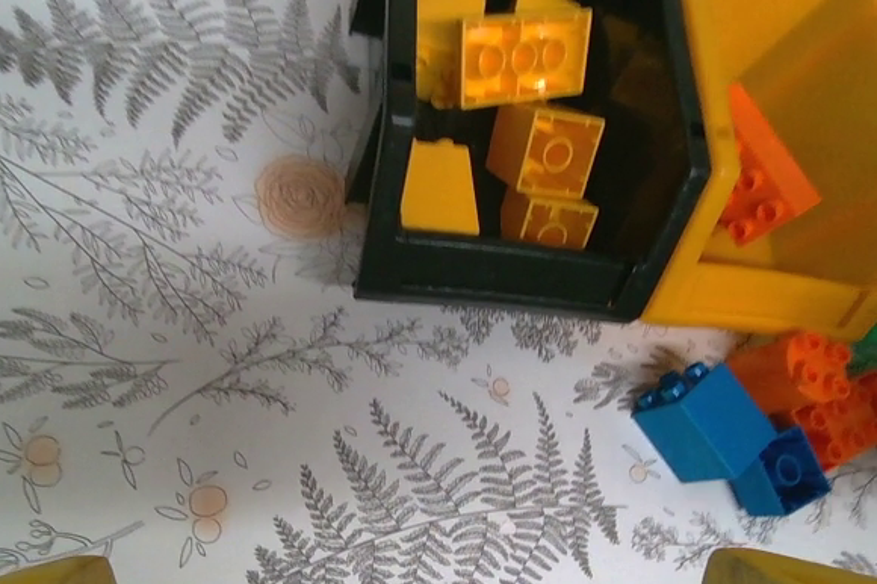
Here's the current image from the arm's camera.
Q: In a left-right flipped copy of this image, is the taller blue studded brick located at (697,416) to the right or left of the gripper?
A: left
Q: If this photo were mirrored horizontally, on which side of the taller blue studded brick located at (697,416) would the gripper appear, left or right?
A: right
